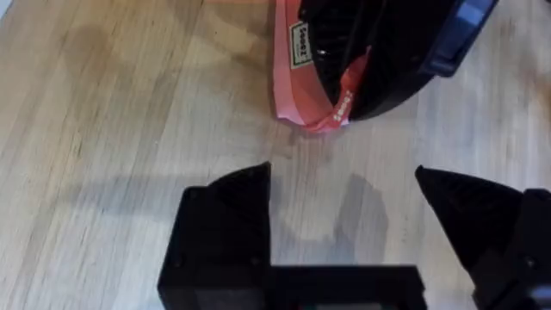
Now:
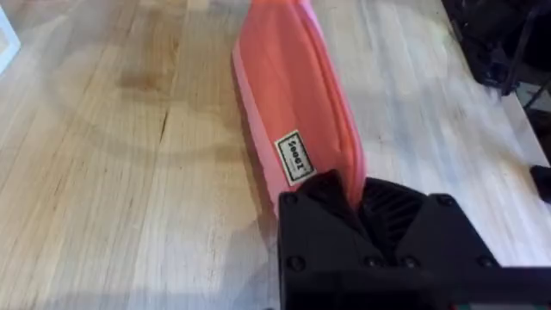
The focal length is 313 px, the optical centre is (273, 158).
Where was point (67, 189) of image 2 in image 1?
[121, 33]
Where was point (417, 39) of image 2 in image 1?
out of view
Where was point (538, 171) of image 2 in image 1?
out of view
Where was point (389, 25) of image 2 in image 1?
out of view
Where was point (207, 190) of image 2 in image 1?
[236, 57]
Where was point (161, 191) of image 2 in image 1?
[197, 50]
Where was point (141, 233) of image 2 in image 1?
[178, 81]
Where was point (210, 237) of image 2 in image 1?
[233, 96]
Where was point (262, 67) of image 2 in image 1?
out of view
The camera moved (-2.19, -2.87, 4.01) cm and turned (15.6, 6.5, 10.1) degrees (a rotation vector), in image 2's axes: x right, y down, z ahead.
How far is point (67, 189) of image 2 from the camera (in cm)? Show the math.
In image 1: (121, 33)
Lens distortion: small
Without the rotation = (121, 33) rotated by (-15.6, -6.5, -10.1) degrees = (72, 150)
Parallax in y = 150 − 189 = -39 px
Pixels from centre = 150 − 158 = -8 px
Depth = (focal length × move down − pixels from centre × move ahead) ÷ parallax = (313 × (-2.87) − (-8) × 4.01) ÷ (-39) = (-898.31 − (-32.08)) ÷ (-39) = -866.23 ÷ (-39) = 22.2 cm
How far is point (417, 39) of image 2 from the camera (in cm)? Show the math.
In image 1: out of view, so can't triangulate
Estimated depth ≈ 43.7 cm
